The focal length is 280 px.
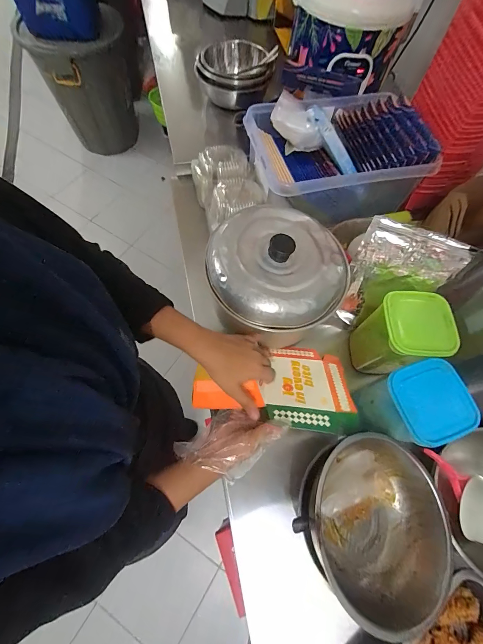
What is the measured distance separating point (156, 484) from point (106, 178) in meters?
1.990

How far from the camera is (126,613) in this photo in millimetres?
927

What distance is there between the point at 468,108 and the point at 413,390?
0.529m

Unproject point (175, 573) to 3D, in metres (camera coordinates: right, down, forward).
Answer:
(-0.238, 0.899, 1.013)

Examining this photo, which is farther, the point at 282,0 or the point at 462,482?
the point at 282,0

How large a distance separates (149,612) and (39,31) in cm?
247.4

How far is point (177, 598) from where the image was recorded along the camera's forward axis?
3.143ft

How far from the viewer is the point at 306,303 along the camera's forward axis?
40.2cm

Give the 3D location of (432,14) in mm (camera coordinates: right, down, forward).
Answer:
(687, -1106, 1017)

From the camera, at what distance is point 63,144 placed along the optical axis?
5.716 ft

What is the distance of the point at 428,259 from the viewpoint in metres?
0.418

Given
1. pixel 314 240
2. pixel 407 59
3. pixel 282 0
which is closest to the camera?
pixel 314 240

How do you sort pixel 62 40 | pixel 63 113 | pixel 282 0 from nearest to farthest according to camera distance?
pixel 282 0, pixel 62 40, pixel 63 113

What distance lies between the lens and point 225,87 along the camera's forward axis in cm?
68.8

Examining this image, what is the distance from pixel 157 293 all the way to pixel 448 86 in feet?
2.180

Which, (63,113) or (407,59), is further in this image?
(63,113)

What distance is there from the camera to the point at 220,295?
41.6 centimetres

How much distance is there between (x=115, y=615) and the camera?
36.21 inches

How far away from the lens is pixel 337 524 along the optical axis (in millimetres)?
390

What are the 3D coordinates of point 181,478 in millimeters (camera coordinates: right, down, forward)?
(-78, 204, 368)

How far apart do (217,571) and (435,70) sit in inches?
59.90

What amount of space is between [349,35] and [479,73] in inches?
10.98

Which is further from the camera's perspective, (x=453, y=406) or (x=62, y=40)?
(x=62, y=40)
